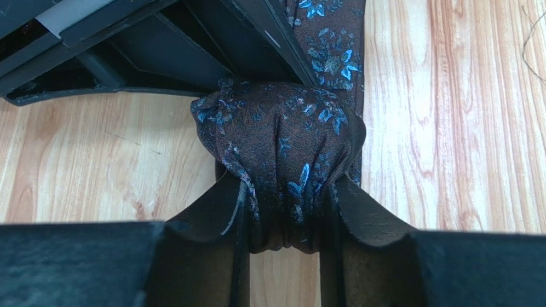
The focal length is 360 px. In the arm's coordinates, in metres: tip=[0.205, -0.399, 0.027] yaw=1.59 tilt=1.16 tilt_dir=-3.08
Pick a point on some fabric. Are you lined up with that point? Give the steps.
Fabric: at (281, 132)
Where the gripper would land if it went straight down: (290, 160)
Error right in the image: about 0.000 m
Error up in the image: about 0.003 m
Image right, in the arm's axes = (cos(yaw), sin(yaw)) = (cos(1.59), sin(1.59)) = (-0.019, 1.000)
Image up, in the arm's axes = (-sin(yaw), cos(yaw)) = (-1.000, -0.019)
Move = error right * image right + error up * image up = 0.000 * (-0.019, 1.000) + 0.003 * (-1.000, -0.019) = (-0.003, 0.000) m
New position = tip + move = (0.205, -0.399) + (-0.003, 0.000) = (0.202, -0.399) m
Distance to move = sqrt((-0.003)^2 + 0.000^2) = 0.003 m
Lined up (within 0.02 m)? 0.003 < 0.02, so yes
